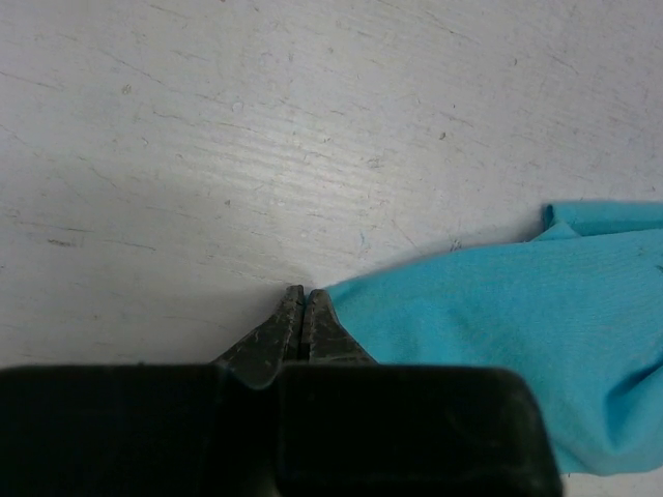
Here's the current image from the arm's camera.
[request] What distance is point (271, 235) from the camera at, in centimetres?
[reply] approx. 14.6 cm
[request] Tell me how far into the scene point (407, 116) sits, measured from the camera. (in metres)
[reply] approx. 0.156 m
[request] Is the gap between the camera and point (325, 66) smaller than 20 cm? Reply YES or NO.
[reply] YES
